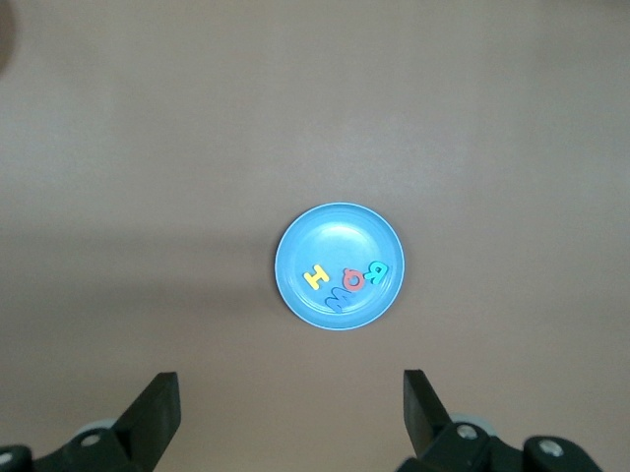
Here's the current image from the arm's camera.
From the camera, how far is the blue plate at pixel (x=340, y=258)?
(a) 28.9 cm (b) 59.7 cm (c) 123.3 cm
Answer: (b)
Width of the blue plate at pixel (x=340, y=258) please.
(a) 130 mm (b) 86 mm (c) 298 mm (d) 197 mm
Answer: (d)
